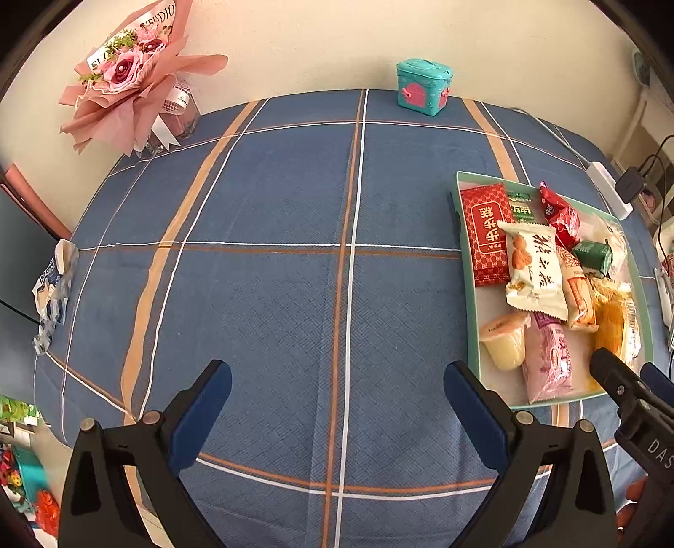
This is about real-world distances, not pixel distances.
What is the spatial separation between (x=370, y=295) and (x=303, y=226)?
0.101 m

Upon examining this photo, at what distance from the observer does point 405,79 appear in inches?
11.70

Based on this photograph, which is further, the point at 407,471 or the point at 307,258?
the point at 307,258

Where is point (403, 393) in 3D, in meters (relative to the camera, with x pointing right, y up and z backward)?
(0.052, -0.080, -0.184)

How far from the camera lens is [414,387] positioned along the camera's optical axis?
0.184 m

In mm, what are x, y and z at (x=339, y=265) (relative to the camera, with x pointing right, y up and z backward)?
(4, 22, -235)

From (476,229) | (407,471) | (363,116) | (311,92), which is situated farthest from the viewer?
(311,92)

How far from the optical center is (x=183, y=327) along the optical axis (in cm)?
22.6

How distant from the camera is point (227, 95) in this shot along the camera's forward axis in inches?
16.03

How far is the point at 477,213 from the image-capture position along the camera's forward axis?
22.2 cm

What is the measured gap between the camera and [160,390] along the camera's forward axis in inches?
7.86

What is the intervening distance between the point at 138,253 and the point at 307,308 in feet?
0.856

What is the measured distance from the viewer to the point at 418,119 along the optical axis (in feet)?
1.072

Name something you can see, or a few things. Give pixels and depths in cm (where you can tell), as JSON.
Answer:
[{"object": "red flat pack", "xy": [485, 234], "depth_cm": 21.0}, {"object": "tray", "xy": [461, 228], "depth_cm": 21.7}, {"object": "teal toy box", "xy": [423, 87], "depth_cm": 29.1}, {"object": "blue plaid cloth", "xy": [274, 261], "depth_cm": 24.4}, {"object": "crumpled wrapper", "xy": [55, 287]}, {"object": "pink bouquet", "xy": [135, 80]}]

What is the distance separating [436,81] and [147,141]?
0.539 meters

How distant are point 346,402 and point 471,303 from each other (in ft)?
0.410

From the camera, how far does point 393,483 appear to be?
15.3cm

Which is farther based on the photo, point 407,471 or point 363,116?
point 363,116
